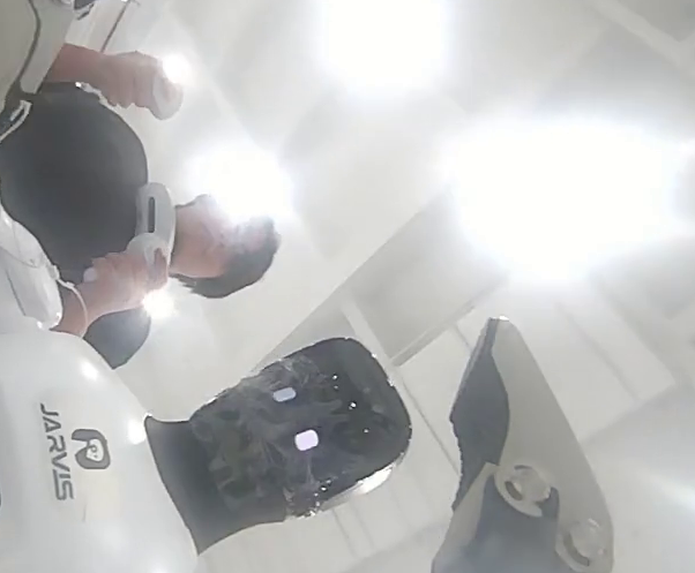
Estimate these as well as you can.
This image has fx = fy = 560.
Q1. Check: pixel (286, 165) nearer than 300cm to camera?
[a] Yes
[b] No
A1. [b]

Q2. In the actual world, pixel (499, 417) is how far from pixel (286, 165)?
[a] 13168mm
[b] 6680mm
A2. [b]

